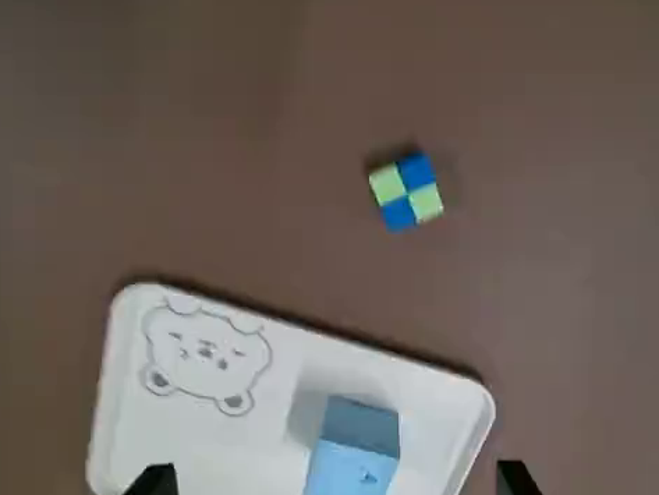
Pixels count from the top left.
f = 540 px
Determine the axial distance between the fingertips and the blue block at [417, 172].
22.3 centimeters
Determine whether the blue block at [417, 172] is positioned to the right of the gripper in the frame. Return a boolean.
true
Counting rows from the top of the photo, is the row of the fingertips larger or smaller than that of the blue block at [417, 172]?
larger
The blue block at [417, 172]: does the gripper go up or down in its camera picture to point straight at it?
up
